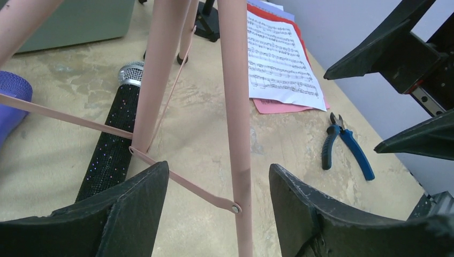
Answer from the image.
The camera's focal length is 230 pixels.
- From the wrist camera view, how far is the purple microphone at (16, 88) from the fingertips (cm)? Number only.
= 24.1
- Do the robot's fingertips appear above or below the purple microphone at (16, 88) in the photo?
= Below
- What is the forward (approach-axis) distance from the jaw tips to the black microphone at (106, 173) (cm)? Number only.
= 4.3
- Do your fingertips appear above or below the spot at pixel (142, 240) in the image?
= Above
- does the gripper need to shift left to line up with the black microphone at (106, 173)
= Yes
